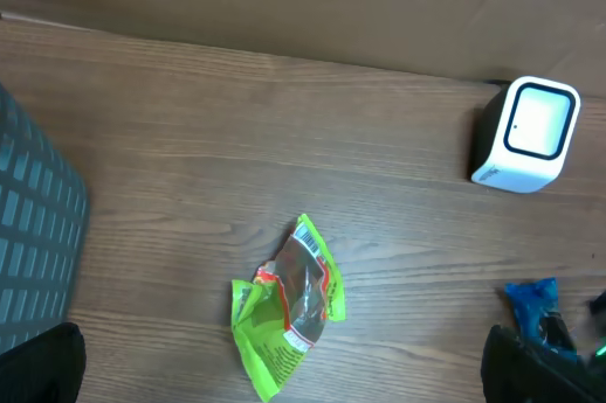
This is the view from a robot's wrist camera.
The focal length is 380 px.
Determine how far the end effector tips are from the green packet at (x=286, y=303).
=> 31.6 cm
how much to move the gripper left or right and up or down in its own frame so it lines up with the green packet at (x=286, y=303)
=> 0.7 cm right / 19.4 cm down
